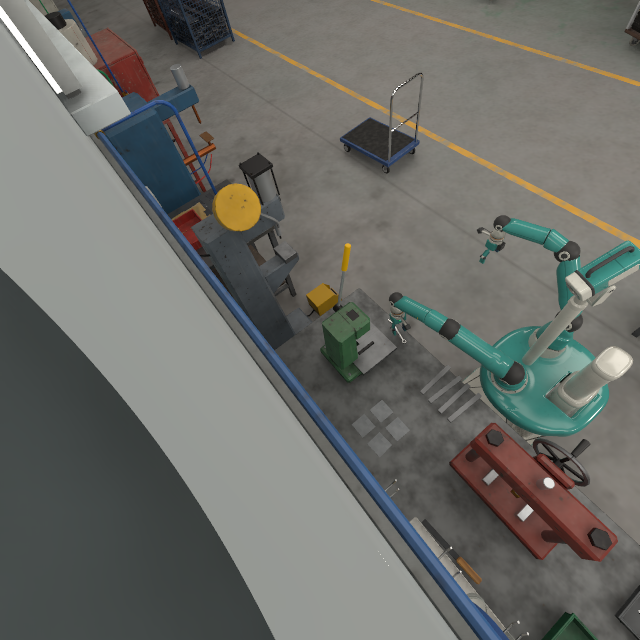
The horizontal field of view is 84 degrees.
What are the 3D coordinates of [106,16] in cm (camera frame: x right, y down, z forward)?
(-454.4, -645.9, 757.8)

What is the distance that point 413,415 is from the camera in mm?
1684

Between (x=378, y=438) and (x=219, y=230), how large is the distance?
1.23 m

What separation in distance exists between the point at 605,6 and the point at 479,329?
5.51 meters

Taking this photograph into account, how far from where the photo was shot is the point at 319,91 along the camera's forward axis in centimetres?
484.7

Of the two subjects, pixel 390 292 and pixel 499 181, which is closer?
pixel 390 292

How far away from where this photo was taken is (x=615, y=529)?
1362 mm

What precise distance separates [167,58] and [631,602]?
8.17 m

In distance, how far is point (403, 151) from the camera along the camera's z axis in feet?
12.18

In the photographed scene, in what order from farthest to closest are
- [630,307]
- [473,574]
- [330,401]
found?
1. [630,307]
2. [330,401]
3. [473,574]

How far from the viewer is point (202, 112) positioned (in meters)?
5.02

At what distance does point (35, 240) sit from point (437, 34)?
6803 millimetres

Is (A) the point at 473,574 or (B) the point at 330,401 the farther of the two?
(B) the point at 330,401

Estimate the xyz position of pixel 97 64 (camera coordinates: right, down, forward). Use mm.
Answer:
(-1802, -2069, 2883)

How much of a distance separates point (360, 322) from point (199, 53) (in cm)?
646.3

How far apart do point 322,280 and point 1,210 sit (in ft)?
10.62

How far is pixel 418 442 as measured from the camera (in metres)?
1.62

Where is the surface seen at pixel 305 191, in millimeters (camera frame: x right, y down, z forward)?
(-158, -1397, 3873)

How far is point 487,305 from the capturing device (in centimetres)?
286.7

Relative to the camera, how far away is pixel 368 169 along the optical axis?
3.90 meters

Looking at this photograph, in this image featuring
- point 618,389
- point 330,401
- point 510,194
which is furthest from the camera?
point 510,194

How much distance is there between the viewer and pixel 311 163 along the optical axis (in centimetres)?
409.8
